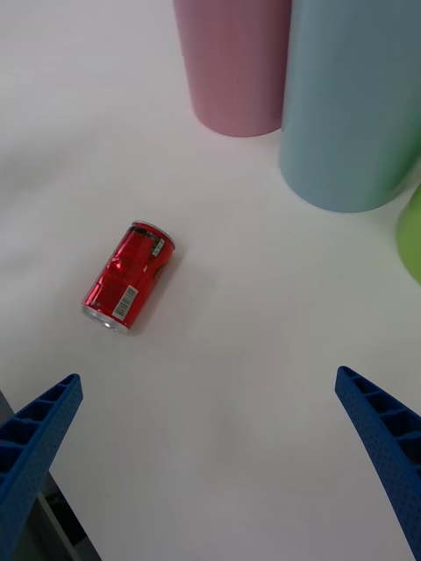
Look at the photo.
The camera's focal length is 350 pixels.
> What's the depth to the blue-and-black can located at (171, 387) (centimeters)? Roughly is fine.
no blue-and-black can visible
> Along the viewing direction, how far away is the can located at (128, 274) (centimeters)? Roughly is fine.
33
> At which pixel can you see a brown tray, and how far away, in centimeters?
not in the image
